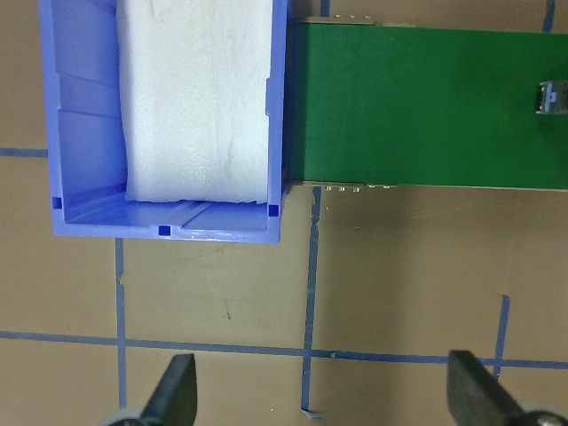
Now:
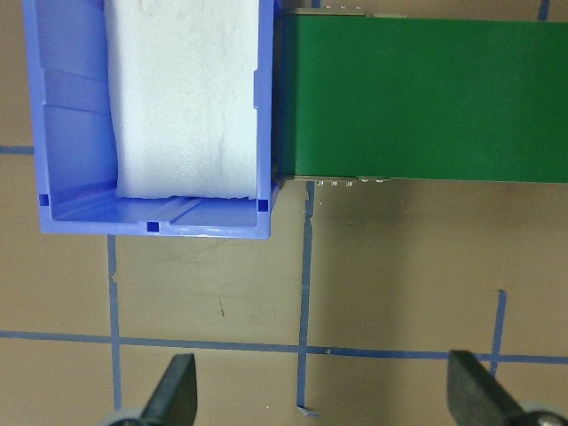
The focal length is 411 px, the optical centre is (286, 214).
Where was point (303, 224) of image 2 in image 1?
[310, 228]
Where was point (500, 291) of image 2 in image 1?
[503, 297]
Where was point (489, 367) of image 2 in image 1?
[492, 372]
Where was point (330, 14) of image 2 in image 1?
[340, 23]
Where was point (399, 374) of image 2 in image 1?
[403, 378]
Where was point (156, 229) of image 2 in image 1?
[168, 233]
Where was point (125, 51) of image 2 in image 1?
[137, 56]
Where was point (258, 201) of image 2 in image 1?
[269, 206]
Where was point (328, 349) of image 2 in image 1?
[333, 352]
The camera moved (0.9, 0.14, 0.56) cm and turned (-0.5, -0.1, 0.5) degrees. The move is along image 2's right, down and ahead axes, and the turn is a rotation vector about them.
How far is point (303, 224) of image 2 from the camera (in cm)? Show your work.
Same point in image 1: (310, 228)
Lens distortion: small
Corrected for the turn = (310, 228) rotated by (0.5, 0.1, -0.5) degrees = (311, 224)
Disparity in x = 311 - 303 = 8 px, too small to triangulate
Estimated depth: about 49.3 cm
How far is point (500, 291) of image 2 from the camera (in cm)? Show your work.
Same point in image 1: (503, 297)
Lens distortion: small
Corrected for the turn = (503, 297) rotated by (0.5, 0.1, -0.5) degrees = (504, 291)
Disparity in x = 504 - 500 = 4 px, too small to triangulate
Estimated depth: about 50.0 cm
